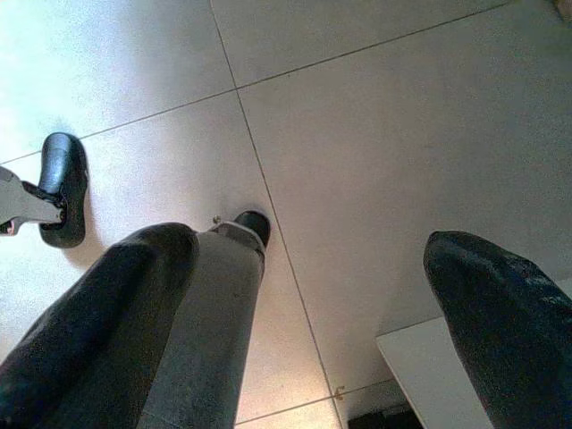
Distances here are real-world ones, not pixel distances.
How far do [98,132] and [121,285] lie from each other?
650mm

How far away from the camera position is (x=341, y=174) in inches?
24.76

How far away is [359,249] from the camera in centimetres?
64.3

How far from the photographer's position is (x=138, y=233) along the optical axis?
83 millimetres

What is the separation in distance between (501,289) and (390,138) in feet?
1.926

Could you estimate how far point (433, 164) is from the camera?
627 millimetres

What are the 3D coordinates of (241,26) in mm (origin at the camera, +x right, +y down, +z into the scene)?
(-74, -308, 604)

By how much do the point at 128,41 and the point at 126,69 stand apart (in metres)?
0.046

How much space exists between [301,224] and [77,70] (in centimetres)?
47.0

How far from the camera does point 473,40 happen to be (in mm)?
599

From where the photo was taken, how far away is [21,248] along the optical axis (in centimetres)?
65.1

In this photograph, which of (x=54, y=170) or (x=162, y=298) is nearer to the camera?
(x=162, y=298)

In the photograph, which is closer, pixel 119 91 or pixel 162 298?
pixel 162 298

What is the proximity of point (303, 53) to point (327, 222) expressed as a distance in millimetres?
291

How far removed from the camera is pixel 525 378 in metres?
0.064

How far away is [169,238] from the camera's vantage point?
0.086 meters

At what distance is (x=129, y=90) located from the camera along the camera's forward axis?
62.1 centimetres

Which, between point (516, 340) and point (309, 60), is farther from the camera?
point (309, 60)

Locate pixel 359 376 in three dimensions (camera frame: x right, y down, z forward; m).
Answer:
(0.138, 0.311, 0.675)

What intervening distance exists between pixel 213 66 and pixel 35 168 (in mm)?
360

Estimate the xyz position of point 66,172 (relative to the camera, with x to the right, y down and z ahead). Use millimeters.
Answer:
(-366, -62, 602)
